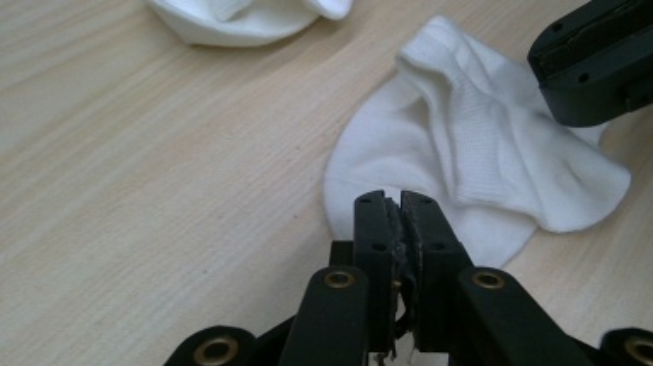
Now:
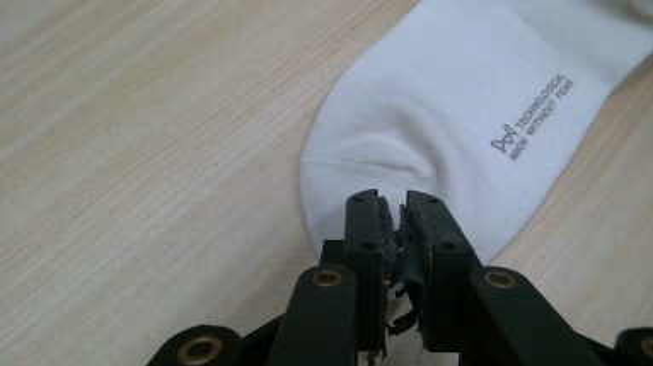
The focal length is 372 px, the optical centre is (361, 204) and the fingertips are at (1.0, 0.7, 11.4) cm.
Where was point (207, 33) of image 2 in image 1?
[200, 134]
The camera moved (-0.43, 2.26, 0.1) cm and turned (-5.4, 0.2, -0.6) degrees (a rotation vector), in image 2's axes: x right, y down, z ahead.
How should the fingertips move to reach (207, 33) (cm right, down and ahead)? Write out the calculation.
Match in image 1: (200, 134)
Lens distortion: small
Corrected for the turn = (200, 134) rotated by (5.4, -0.2, 0.6) degrees = (196, 95)
Shift in y = 95 - 33 = 62 px
Pixels from centre = 95 - 204 = -109 px
Depth = (focal length * move down - pixels from centre * move ahead) / shift = (372 * 2.26 - (-109) * 0.1) / 62 = (840.72 - (-10.9)) / 62 = 851.62 / 62 = 13.7 cm
Right of the camera ~ -5.8 cm
Down from the camera ~ -6.4 cm
From the fingertips = (right, down, depth) - fingertips = (-5.8, -6.4, 13.7) - (1.0, 0.7, 11.4) = (-6.8, -7.1, 2.3) cm
Between the fingers? no
